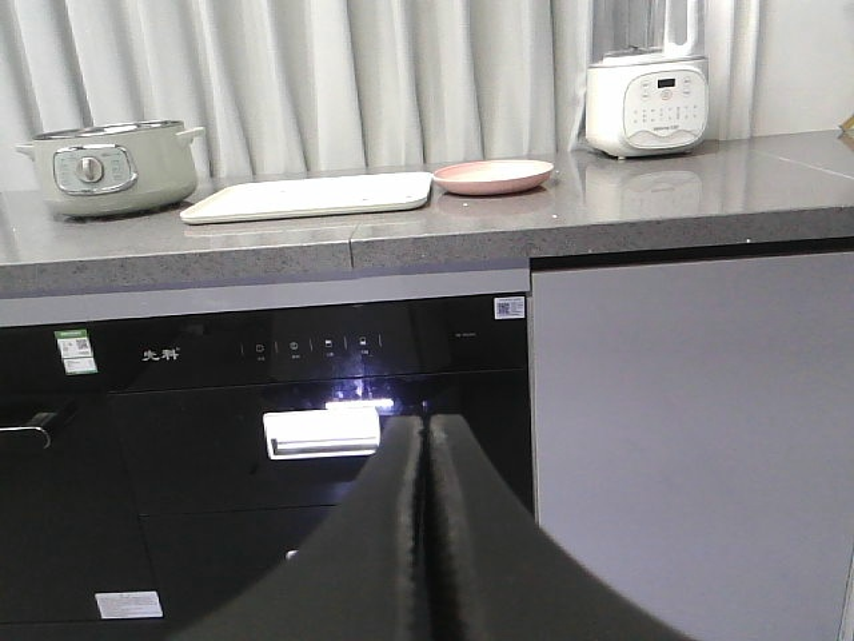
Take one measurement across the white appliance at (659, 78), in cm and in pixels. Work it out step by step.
True size ≈ 21.0 cm
Edges: (587, 78), (706, 78)
Size in the image = 706 − 587 = 119 px
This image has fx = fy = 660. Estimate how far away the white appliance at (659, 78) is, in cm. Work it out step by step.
Distance from the camera = focal length × true size / size in the image = 660 × 21.0 / 119 = 116.5 cm
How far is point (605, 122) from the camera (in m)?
1.237
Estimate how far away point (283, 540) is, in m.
1.017
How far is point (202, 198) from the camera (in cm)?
121.2
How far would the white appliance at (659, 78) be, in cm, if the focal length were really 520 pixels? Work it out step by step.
Distance from the camera = focal length × true size / size in the image = 520 × 21.0 / 119 = 91.8 cm
